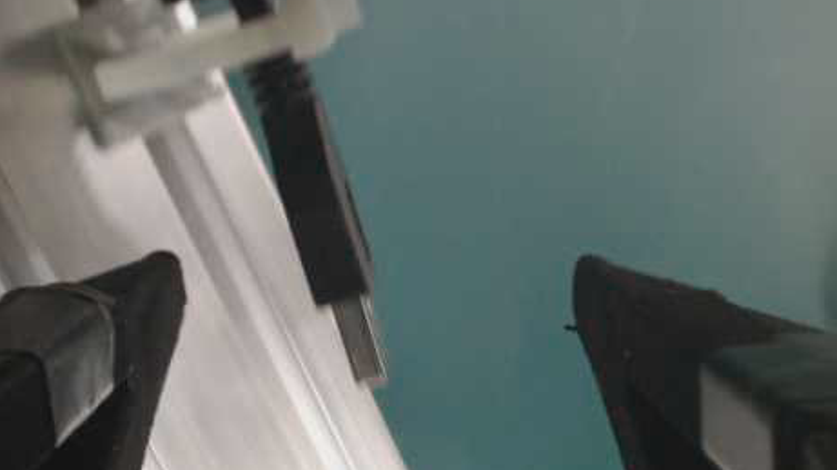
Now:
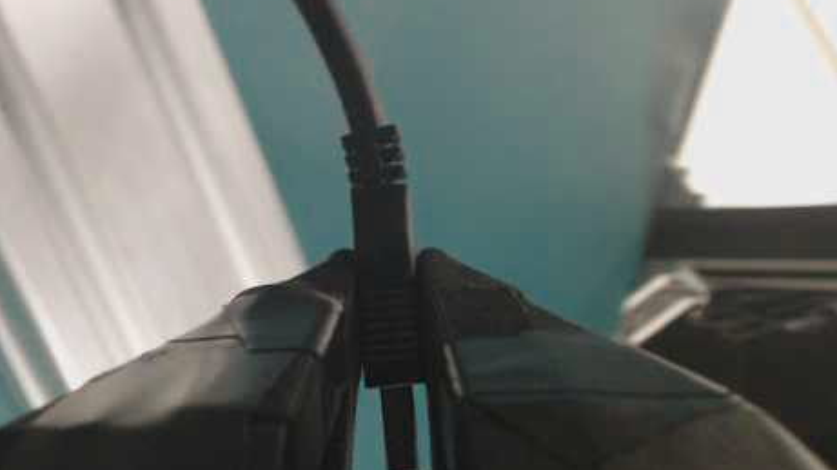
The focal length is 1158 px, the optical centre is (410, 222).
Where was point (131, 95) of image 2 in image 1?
[263, 429]
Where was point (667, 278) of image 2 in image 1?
out of view
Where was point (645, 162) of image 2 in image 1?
hidden
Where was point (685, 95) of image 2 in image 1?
out of view
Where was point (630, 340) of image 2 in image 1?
out of view
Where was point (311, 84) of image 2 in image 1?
[458, 342]
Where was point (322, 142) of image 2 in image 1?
[472, 405]
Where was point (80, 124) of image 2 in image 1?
out of view
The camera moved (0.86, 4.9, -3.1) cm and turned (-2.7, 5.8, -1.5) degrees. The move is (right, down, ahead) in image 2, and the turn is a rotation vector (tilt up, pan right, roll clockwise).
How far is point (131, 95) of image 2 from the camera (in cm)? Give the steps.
Same point in image 1: (263, 429)
Lens distortion: small
Without the rotation = (263, 429) rotated by (2.7, -5.8, 1.5) degrees = (139, 371)
Shift in y = 371 - 95 = 276 px
Pixels from centre = 371 - 222 = 149 px
Depth = (focal length × move down - pixels from centre × move ahead) / shift = (1158 × 4.9 - 149 × (-3.1)) / 276 = (5674.2 - (-461.9)) / 276 = 6136.1 / 276 = 22.2 cm
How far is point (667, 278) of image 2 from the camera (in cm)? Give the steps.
Same point in image 1: out of view, so can't triangulate
Depth by eye ≈ 38.6 cm
